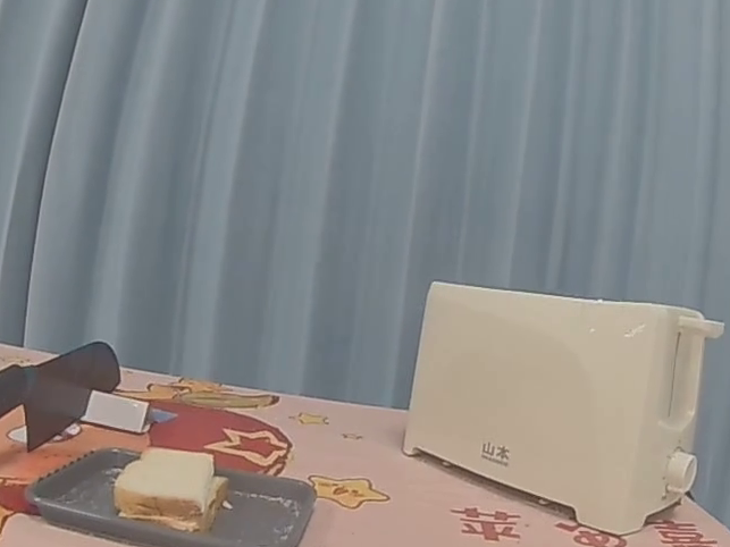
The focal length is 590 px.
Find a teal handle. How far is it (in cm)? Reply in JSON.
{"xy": [5, 400], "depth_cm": 31.5}
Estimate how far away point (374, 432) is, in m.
0.57
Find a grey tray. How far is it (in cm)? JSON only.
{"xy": [259, 523], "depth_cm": 32.5}
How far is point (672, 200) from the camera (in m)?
1.18
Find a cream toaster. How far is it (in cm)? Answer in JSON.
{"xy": [556, 400], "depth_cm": 41.0}
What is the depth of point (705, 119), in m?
1.17
